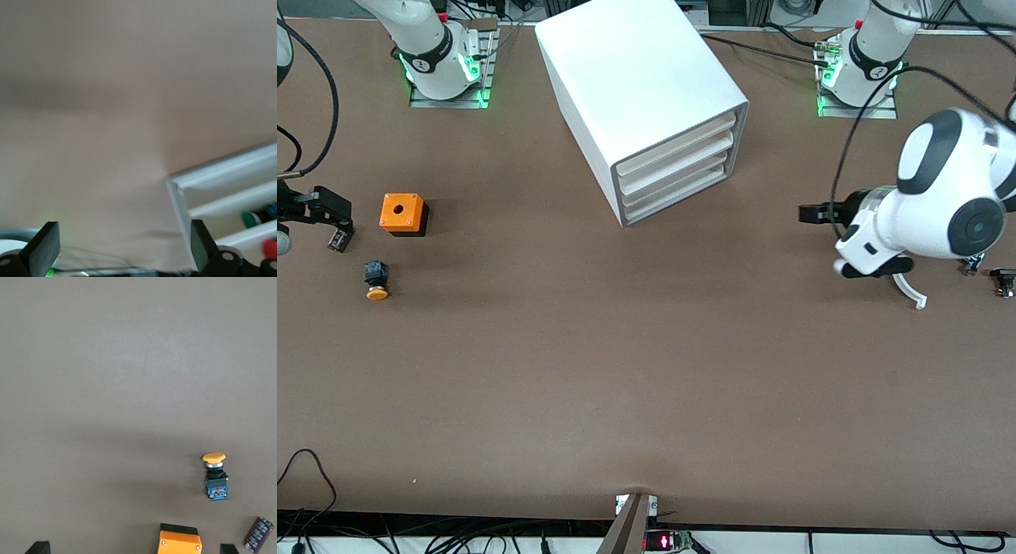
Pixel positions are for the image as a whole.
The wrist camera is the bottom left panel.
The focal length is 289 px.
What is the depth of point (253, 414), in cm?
50.7
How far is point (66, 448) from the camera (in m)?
0.521
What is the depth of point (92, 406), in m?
0.506
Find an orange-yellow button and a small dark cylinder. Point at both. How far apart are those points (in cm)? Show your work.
Orange-yellow button: at (215, 475), depth ≈ 50.1 cm
Small dark cylinder: at (258, 535), depth ≈ 52.4 cm
Gap in the image plane ≈ 14.0 cm
Depth gap = 52.4 - 50.1 = 2.3 cm
Total distance = √(gap in the image plane² + depth gap²) = √(14.0² + 2.3²) = 14.2 cm
